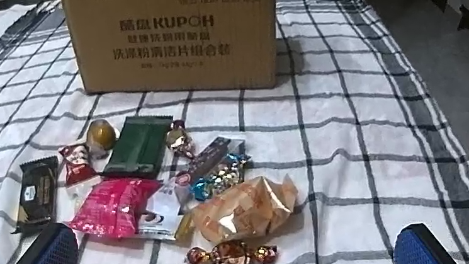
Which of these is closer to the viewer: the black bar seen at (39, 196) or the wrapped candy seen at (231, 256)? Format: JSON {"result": "wrapped candy"}
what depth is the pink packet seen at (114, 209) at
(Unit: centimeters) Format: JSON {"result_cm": 27.4}
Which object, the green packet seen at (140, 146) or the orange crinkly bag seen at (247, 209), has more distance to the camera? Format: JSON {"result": "green packet"}
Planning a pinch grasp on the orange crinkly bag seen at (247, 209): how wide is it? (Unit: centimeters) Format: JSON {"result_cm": 4.0}
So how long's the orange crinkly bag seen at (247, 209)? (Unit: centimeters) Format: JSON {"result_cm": 7.9}
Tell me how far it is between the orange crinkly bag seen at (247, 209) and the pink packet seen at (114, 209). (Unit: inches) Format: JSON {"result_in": 3.9}
